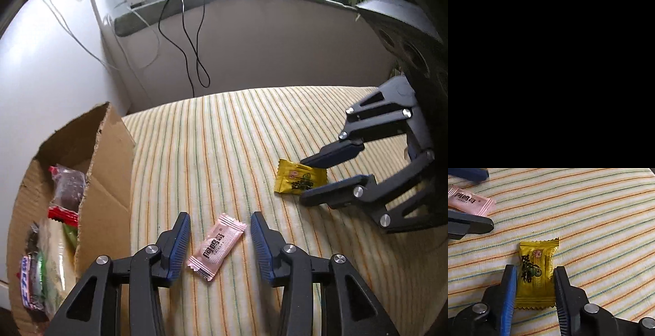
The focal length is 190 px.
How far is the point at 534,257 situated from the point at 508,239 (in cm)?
3.0

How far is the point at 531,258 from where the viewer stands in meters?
0.12

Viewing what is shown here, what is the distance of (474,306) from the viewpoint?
77mm

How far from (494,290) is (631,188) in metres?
0.15

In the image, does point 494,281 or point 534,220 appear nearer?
point 494,281

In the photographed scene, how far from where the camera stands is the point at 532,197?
0.15m

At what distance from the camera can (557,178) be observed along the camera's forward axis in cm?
16.5

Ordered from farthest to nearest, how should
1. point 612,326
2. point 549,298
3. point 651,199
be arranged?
point 651,199 > point 549,298 > point 612,326

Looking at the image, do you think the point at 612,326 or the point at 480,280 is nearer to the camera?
the point at 612,326

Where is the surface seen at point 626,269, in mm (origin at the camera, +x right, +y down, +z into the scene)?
(56, 14, 136)

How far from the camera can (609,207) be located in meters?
0.16

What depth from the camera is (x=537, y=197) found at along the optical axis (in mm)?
155

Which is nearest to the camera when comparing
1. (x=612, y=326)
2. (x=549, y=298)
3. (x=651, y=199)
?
(x=612, y=326)

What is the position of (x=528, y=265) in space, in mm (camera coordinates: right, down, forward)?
(-14, 9, 118)

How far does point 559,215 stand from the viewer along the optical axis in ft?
0.49

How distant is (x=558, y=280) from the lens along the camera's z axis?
4.25 inches

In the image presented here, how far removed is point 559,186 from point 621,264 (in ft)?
0.28

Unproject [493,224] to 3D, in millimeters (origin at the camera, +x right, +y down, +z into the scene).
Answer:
(-42, -19, 135)

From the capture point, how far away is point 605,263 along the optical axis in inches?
5.40

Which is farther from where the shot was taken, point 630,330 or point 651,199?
point 651,199

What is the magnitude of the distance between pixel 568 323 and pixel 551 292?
0.04 meters

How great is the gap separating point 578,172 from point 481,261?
0.12 metres
